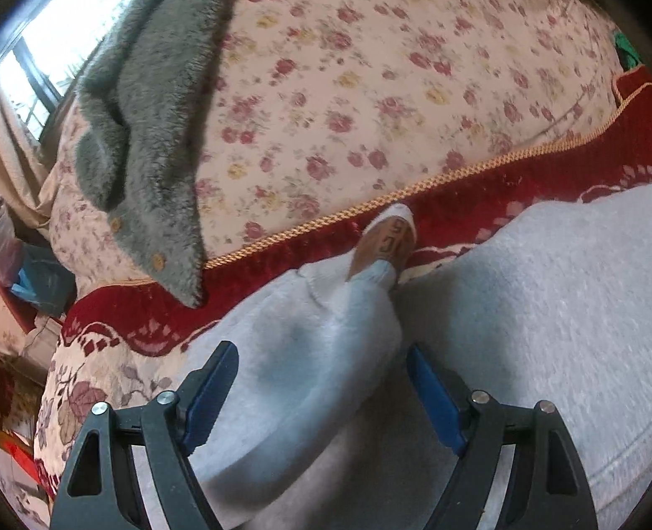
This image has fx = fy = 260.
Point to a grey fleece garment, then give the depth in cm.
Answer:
(157,130), 24.1 cm
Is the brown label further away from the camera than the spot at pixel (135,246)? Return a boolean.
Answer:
False
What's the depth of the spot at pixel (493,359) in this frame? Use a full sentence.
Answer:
The spot at pixel (493,359) appears at a camera distance of 10.8 cm.
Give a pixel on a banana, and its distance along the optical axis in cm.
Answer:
No banana in view, so I can't say.
